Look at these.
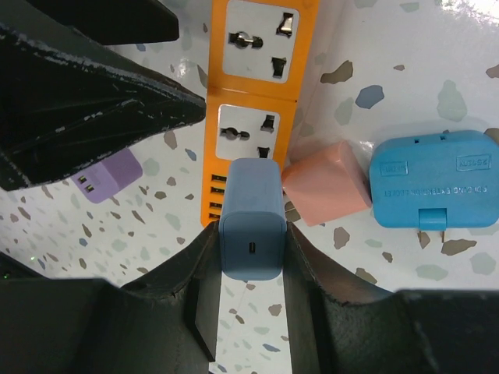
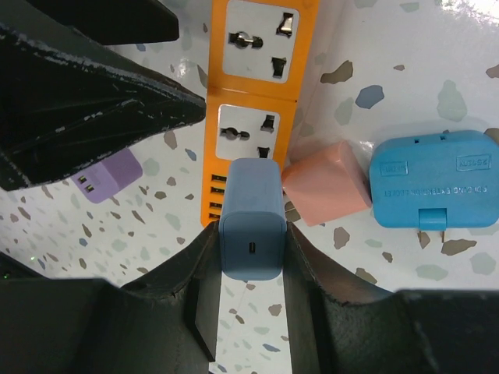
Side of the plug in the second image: left.
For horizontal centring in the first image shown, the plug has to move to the right.
